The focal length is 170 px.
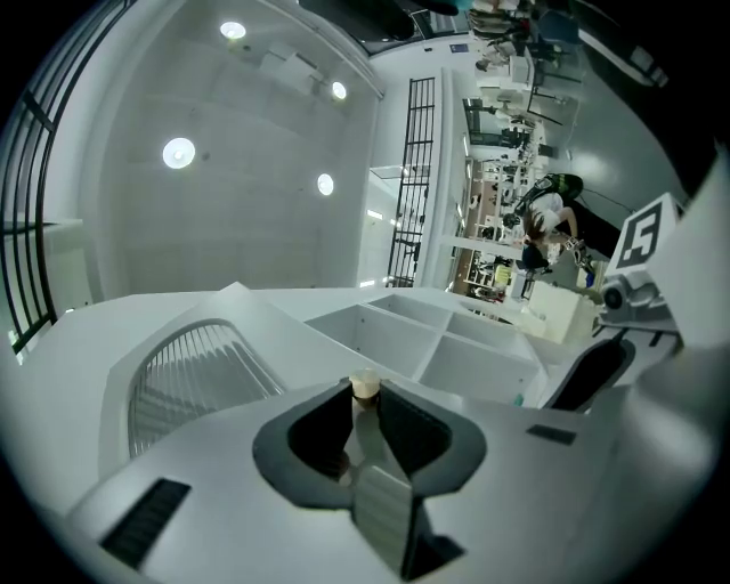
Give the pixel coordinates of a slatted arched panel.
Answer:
(193, 366)

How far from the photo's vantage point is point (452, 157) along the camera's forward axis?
3644mm

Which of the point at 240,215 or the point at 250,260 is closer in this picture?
the point at 240,215

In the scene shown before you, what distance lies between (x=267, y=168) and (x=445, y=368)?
5355mm

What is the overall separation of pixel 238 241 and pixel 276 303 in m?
3.714

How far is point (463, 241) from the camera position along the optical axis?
3.585 m

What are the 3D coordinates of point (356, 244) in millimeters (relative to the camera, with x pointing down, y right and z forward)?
(-1660, -232, 5536)

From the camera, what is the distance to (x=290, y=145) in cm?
365.5

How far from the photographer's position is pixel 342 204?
5.342m

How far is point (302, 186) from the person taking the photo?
4.424 m

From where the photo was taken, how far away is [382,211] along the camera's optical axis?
6.461 m

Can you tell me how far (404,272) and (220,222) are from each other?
18.124 ft

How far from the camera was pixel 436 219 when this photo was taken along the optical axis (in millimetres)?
4119

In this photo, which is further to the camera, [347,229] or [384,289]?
[347,229]

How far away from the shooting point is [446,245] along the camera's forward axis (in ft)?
15.489

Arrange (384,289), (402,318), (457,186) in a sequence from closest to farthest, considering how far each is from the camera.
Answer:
(402,318)
(384,289)
(457,186)

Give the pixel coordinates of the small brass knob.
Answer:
(363, 386)

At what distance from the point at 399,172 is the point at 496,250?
3.830 meters

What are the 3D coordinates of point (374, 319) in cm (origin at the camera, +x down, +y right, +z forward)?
(8.9, 4.0, 60.4)
